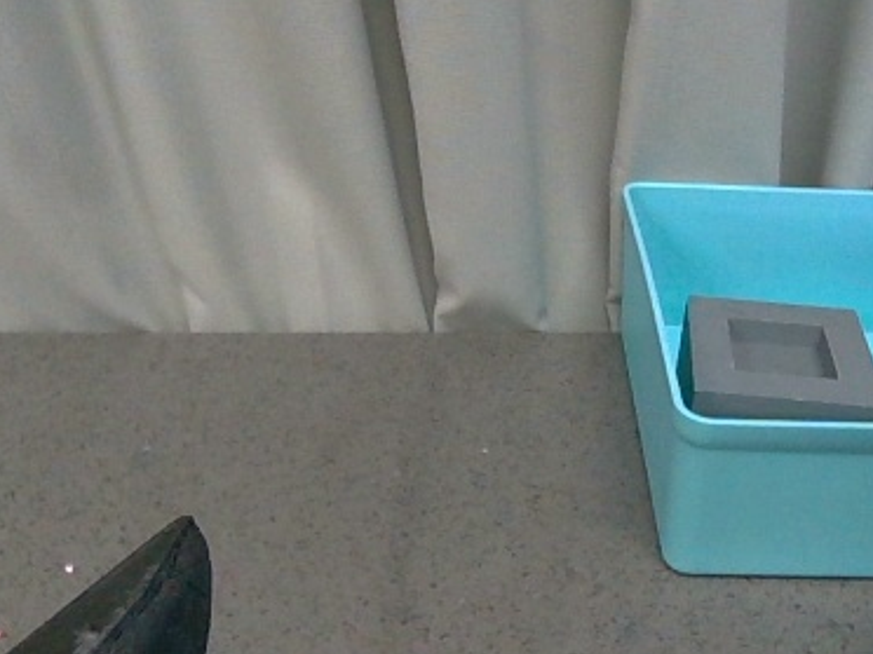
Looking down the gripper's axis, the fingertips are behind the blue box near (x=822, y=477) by 246 mm.
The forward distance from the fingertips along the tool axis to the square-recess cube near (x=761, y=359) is 333 mm.
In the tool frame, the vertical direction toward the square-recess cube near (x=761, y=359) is down.
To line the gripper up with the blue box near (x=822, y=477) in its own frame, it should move 129 mm to the right and 175 mm down.
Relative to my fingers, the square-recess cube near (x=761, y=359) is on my right.
